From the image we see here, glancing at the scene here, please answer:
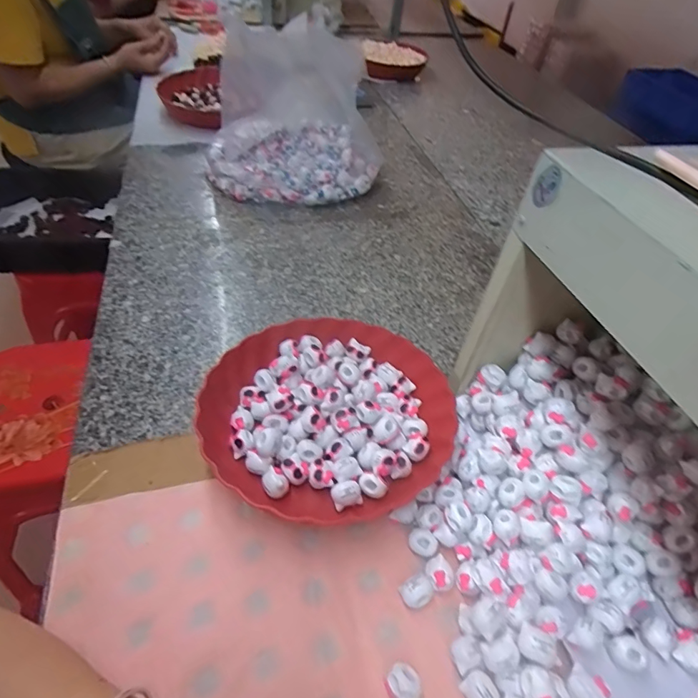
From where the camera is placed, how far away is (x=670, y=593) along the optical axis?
1.202 feet

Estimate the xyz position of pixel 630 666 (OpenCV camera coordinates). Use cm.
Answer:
(20.2, 22.8, 32.7)

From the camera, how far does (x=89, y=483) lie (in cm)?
40.1

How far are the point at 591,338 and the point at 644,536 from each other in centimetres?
17.6

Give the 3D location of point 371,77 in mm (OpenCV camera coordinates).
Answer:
(60, -717, 1200)

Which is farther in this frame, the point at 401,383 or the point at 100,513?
the point at 401,383

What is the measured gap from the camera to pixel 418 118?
1.094 m

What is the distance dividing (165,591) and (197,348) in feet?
0.871

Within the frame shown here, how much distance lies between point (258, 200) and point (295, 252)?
0.148 meters

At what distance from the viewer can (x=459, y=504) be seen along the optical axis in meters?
0.384

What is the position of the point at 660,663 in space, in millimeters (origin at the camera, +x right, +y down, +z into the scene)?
(231, 234, 338)

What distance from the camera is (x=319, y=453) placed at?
42.8cm

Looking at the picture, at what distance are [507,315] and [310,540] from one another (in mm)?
263

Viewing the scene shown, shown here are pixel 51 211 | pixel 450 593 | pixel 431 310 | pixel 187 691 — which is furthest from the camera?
pixel 51 211

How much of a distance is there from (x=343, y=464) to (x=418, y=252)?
0.415 meters

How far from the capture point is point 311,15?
132.1cm

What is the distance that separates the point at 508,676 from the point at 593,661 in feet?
0.228

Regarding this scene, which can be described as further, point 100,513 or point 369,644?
point 100,513

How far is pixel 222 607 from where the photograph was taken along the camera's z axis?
353 mm

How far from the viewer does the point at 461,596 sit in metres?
0.371

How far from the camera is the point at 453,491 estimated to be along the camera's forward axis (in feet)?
1.309

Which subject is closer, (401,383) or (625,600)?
(625,600)

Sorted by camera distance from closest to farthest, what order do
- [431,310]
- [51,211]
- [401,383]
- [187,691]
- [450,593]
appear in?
[187,691], [450,593], [401,383], [431,310], [51,211]
